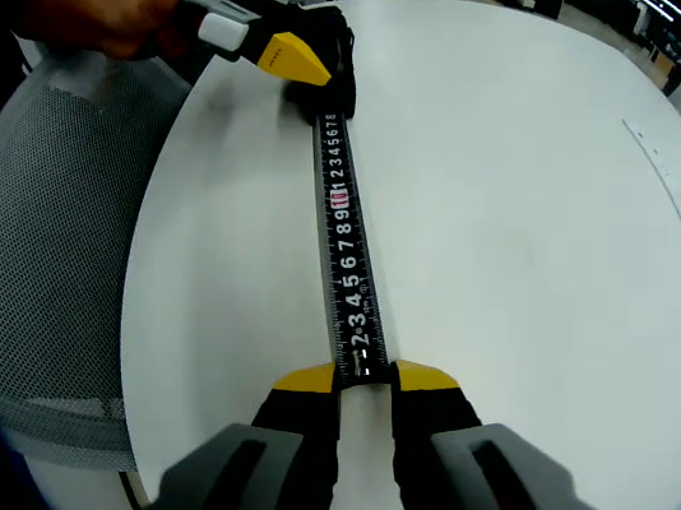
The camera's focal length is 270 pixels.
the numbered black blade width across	0.02 m
